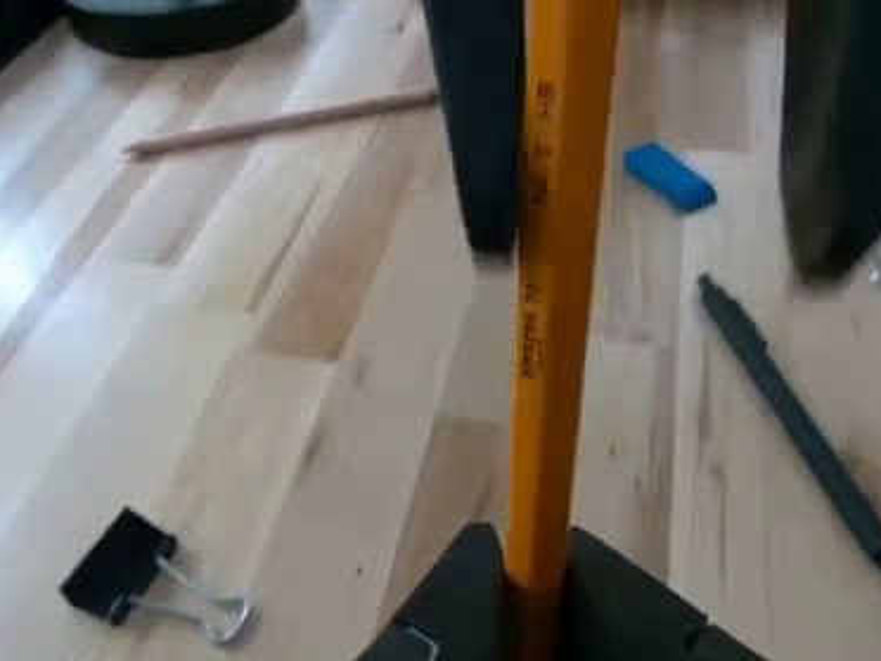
Question: What's the left-right and up-down distance between where the gripper is pointing and the orange pencil at 543,356 in inches? Just the number. Positive means right and up.
Answer: (-0.1, 1.4)

